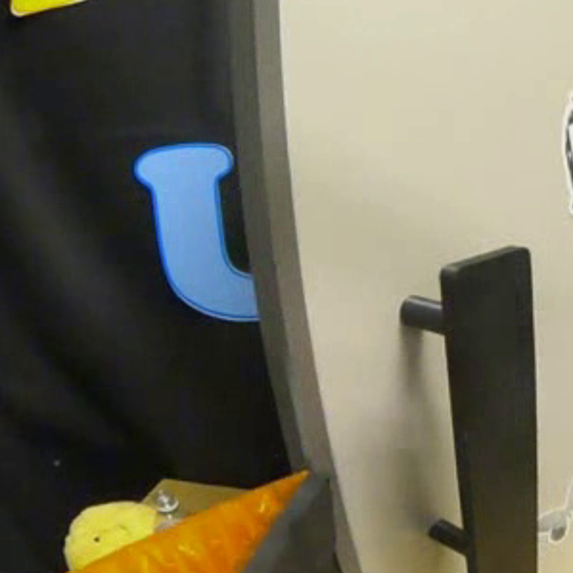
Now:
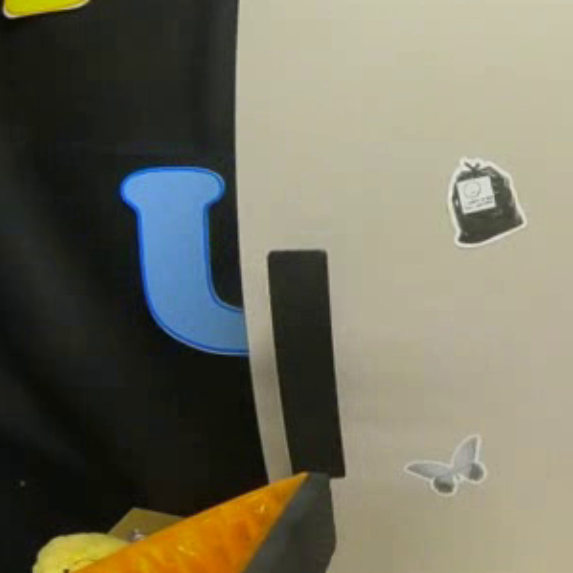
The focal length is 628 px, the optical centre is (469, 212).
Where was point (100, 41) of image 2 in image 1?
[106, 31]
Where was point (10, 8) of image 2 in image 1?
[17, 7]
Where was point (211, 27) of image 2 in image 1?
[210, 11]
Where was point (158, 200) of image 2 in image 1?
[170, 177]
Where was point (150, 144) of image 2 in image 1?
[160, 125]
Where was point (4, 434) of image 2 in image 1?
[38, 413]
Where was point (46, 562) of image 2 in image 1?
[79, 533]
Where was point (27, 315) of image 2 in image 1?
[54, 296]
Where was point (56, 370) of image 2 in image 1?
[85, 347]
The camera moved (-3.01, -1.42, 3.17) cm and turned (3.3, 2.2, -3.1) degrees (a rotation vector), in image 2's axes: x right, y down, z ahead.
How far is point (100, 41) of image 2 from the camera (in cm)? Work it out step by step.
Same point in image 1: (106, 31)
Lens distortion: too large to triangulate
Depth: about 71.7 cm
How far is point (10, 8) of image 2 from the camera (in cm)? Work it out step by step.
Same point in image 1: (17, 7)
Lens distortion: too large to triangulate
Depth: about 69.0 cm
